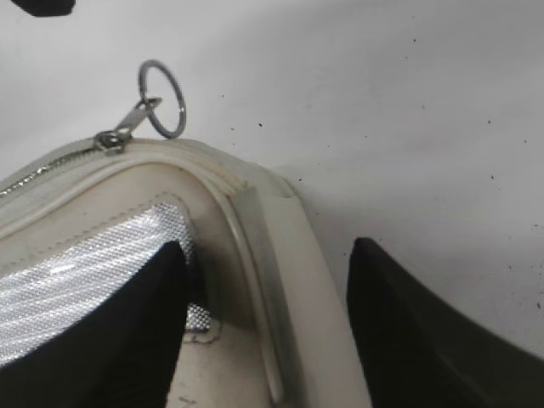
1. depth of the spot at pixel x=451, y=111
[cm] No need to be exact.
Approx. 23 centimeters.
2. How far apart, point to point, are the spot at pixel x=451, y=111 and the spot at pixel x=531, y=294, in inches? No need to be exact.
Approx. 4 inches.
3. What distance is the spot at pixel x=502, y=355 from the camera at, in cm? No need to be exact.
Approx. 7 centimeters.
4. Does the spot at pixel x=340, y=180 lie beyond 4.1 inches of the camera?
Yes.
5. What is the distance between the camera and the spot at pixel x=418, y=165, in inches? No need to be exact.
Approx. 9 inches.
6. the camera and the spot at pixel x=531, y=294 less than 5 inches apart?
No.
